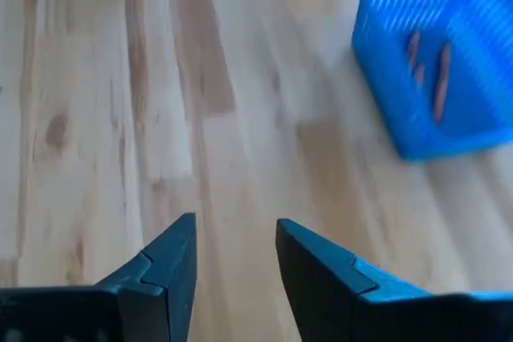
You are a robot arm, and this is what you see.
the blue basket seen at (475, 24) offset left or right of the gripper (centimetres; use signs: + is right) ... +20.8
fingertips to the blue basket along approach axis (centimetres) ... 19.6
